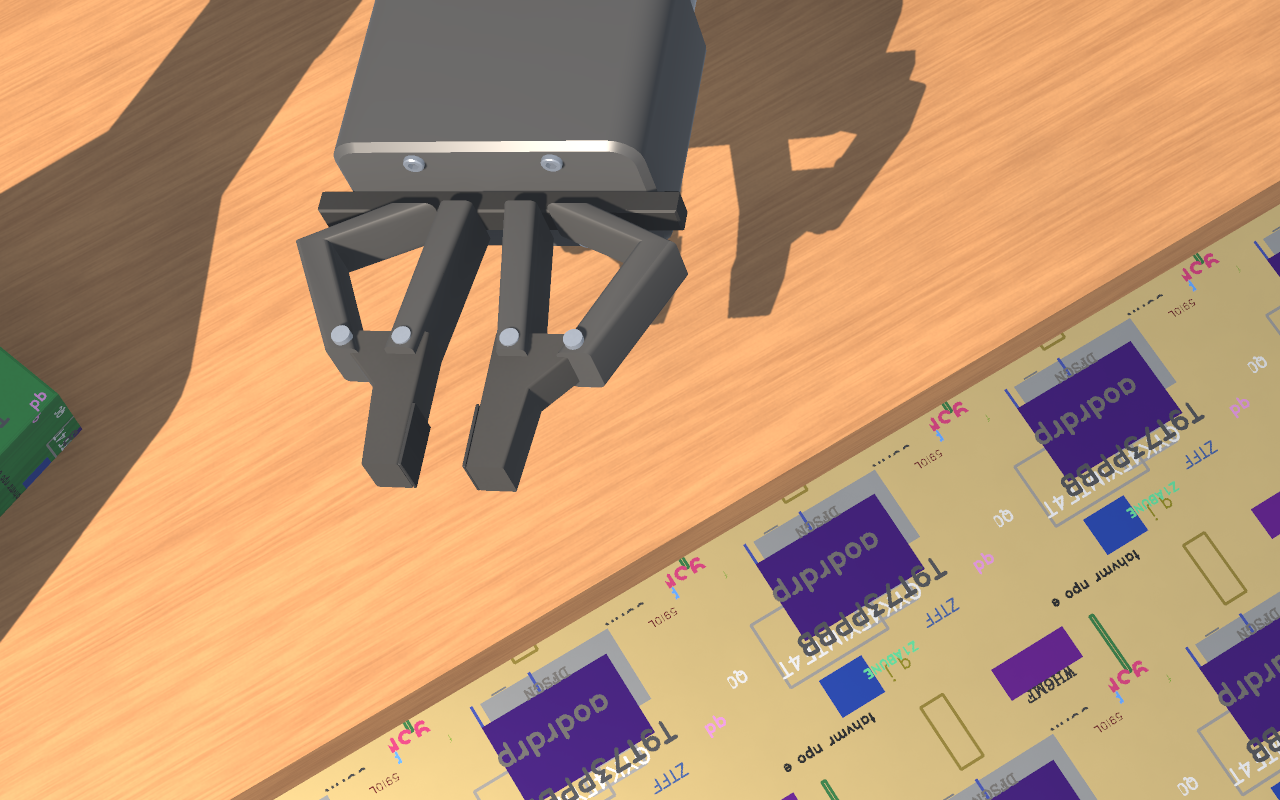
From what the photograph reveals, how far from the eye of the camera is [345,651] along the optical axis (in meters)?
0.617

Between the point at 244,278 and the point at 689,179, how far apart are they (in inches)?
4.97

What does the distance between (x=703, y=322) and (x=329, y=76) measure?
12.9cm

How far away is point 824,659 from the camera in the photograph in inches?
62.36

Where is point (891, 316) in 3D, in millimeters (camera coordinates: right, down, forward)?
(69, -23, 649)

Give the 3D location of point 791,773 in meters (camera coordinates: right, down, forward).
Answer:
(0.100, 0.246, 1.559)

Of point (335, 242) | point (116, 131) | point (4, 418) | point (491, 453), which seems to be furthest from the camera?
point (116, 131)

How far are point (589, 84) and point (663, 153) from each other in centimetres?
2.5

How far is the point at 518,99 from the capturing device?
0.549 m

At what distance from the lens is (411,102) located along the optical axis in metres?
0.556

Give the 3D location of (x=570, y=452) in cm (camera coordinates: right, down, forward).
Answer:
(-1.9, 1.4, 63.5)

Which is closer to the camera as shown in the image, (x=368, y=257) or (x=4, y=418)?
(x=368, y=257)

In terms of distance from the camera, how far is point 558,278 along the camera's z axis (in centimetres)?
65.2

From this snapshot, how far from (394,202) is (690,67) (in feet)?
0.260

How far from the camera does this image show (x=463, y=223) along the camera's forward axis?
55.2cm

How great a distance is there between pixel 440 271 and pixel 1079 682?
1.110 meters

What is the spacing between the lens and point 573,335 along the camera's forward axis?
52.7 centimetres

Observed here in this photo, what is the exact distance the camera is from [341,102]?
0.669m

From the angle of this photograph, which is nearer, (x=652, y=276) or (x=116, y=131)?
(x=652, y=276)

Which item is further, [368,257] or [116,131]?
[116,131]

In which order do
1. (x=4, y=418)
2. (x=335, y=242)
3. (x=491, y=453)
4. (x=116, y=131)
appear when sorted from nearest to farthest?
1. (x=491, y=453)
2. (x=335, y=242)
3. (x=4, y=418)
4. (x=116, y=131)

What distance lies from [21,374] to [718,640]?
1015 mm

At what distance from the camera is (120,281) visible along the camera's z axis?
2.136ft
